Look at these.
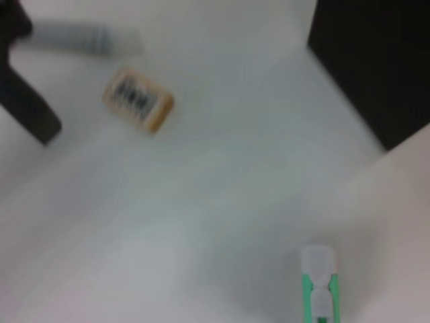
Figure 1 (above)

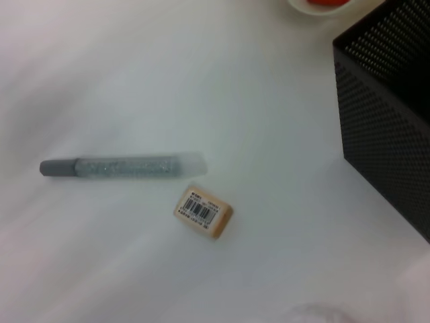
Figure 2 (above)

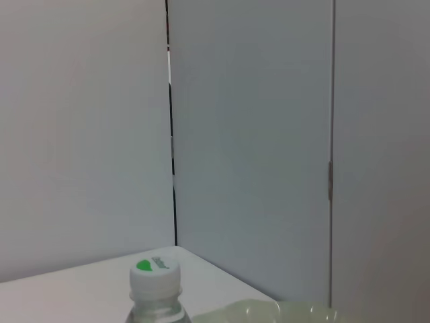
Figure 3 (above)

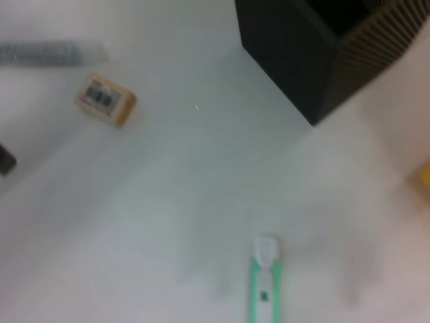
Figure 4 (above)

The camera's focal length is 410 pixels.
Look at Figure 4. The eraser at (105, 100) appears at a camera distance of 25.6 cm.
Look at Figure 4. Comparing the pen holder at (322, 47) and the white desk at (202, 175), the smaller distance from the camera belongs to the pen holder.
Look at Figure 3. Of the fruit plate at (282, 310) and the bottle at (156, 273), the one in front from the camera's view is the bottle.
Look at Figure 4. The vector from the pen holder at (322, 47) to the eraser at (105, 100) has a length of 14.8 cm.
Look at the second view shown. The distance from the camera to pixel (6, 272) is 29.5 cm.
